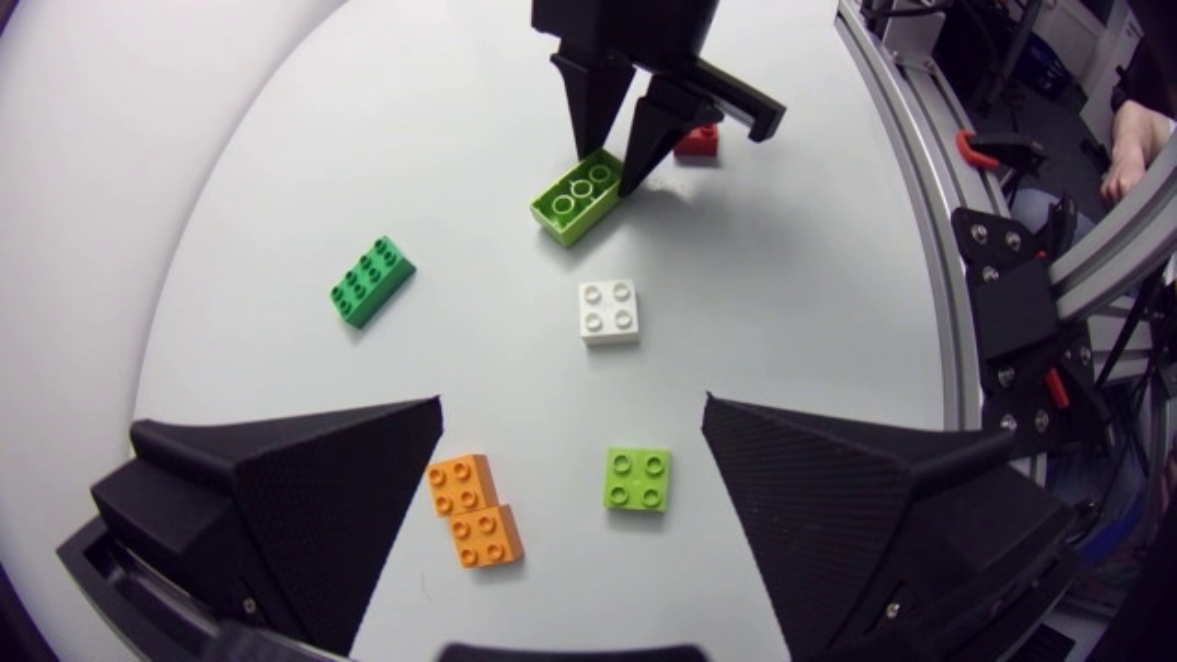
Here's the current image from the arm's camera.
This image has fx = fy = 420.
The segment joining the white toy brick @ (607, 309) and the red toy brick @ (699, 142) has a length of 0.137 m.
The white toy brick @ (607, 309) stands 0.022 m high.
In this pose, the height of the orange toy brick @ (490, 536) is 0.022 m.
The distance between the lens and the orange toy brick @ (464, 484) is 0.205 m.
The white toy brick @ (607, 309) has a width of 0.031 m.
